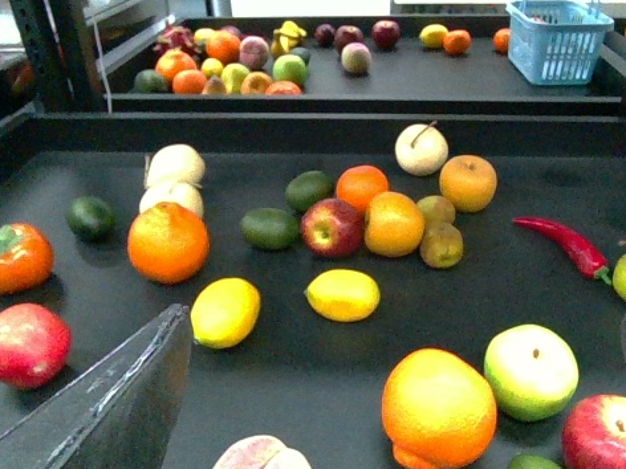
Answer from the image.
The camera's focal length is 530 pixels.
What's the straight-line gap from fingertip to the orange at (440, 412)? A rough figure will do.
0.37 metres
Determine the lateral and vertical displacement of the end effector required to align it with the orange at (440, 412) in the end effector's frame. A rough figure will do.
0.06 metres to the right, then 0.29 metres down
